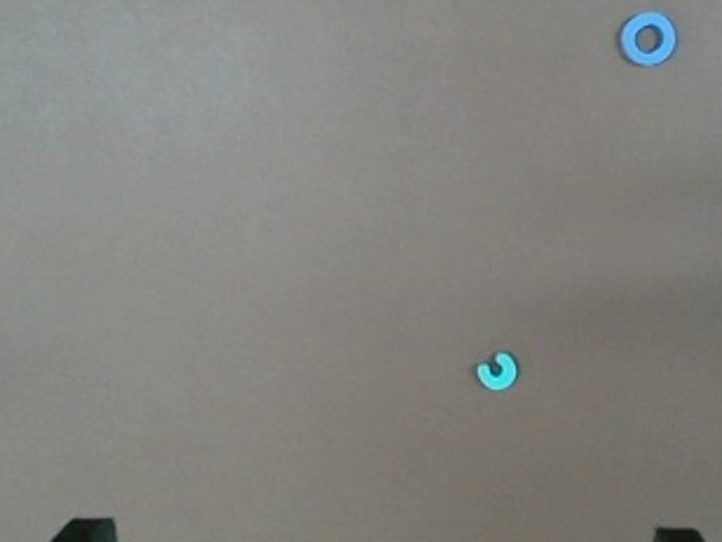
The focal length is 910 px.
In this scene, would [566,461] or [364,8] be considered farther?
[566,461]

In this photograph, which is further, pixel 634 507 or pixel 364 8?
pixel 634 507

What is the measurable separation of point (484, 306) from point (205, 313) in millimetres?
184

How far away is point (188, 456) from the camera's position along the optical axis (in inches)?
24.89

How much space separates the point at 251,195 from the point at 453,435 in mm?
208

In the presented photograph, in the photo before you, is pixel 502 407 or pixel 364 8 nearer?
pixel 364 8

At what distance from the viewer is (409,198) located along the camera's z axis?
1.930ft

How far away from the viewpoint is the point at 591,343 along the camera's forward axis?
594mm

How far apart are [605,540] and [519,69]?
324mm

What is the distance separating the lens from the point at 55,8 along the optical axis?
586 mm

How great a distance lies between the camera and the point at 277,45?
0.58 meters

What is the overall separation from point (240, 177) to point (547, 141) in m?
0.20

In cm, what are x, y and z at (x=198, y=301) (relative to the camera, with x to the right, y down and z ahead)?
(-10.6, 1.9, 61.2)

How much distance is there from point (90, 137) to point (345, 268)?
0.607 ft

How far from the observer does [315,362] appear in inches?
24.14

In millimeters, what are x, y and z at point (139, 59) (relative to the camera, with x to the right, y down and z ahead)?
(-140, -135, 588)

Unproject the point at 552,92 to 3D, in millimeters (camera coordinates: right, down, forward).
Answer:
(122, -114, 568)

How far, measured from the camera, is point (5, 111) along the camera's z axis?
60.1 cm

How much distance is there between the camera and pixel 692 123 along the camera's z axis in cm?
56.3

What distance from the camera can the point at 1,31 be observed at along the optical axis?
592mm

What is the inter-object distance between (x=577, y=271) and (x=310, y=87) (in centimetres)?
20.9
